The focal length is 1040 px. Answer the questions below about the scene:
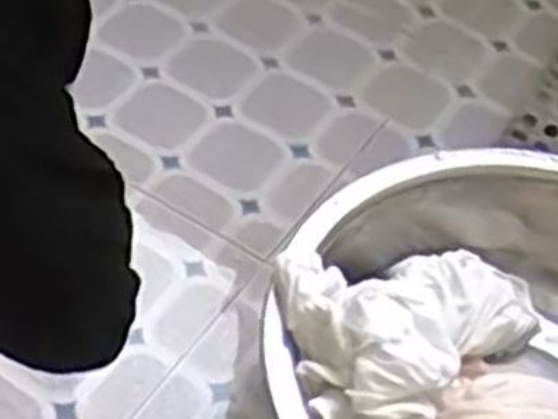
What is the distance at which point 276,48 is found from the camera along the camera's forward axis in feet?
3.108

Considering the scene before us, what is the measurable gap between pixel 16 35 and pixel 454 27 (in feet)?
2.285

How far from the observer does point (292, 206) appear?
81.2cm

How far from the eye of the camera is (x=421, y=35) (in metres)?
0.982

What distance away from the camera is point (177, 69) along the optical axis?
3.028 ft

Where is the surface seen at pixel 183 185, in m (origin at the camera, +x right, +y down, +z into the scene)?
(-0.076, -0.019, 0.819)

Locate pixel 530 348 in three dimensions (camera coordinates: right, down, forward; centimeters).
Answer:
(16.9, 9.5, 71.8)

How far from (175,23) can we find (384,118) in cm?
22.0

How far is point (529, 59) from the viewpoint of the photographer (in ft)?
3.186

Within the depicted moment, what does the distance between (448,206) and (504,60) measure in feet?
0.828

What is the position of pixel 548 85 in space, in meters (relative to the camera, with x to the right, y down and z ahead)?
(0.229, -0.104, 0.924)

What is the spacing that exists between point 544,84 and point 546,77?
1.4 cm

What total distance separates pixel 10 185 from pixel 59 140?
0.024 metres

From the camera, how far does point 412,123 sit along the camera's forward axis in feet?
2.946

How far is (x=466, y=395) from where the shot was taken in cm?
64.0

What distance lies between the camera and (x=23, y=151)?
352mm

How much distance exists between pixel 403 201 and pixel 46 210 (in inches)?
15.96

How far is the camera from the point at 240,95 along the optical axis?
90.0 cm
